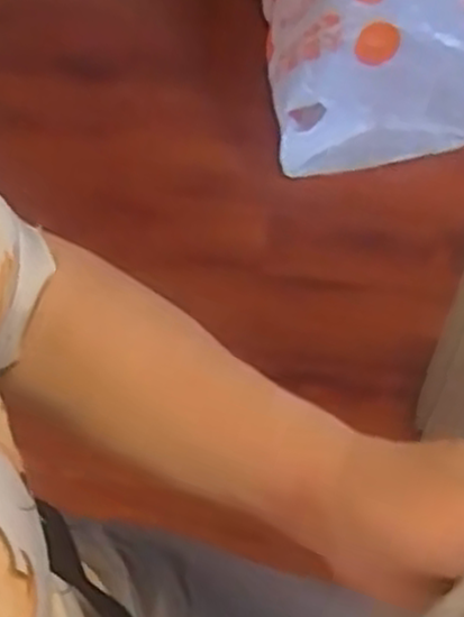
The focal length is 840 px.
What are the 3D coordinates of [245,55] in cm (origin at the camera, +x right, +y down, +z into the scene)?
(2.5, -47.3, 160.6)

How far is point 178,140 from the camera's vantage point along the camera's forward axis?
4.853 ft

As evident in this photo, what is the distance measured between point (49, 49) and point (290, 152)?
531mm

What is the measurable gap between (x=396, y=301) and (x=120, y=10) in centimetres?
76.6

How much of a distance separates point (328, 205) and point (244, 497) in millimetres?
1133

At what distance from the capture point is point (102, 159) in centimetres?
150.2

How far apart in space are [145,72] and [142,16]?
12.5cm

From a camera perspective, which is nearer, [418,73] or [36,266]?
[36,266]

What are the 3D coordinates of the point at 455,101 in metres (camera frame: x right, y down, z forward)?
(0.383, -0.354, 1.465)

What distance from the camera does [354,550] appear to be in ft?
1.016

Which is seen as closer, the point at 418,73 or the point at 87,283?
the point at 87,283

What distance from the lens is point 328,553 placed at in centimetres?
32.5

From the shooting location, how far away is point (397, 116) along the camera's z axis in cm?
146.4

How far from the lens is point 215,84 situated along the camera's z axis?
1.531 m

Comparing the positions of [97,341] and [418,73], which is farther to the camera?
[418,73]

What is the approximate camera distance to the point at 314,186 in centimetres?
146.3

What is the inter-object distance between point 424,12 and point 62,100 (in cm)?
65.1

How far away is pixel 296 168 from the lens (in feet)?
4.767

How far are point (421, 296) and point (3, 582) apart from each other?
3.486 feet

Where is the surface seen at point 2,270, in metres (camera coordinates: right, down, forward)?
(-0.102, -0.017, 0.379)

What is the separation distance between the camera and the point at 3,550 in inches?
12.33
